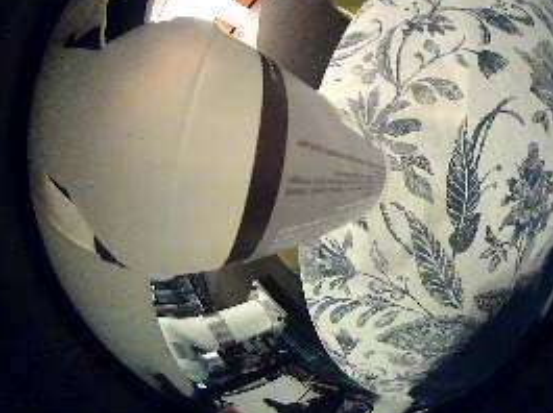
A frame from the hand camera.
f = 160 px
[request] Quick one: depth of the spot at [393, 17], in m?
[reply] 0.052 m
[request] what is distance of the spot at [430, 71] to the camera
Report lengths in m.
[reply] 0.056 m
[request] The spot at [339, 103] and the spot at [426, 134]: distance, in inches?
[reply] 4.0 in
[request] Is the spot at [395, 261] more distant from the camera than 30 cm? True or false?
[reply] false
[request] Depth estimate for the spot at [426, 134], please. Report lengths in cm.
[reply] 8.0 cm
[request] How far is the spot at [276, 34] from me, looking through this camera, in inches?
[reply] 47.9 in
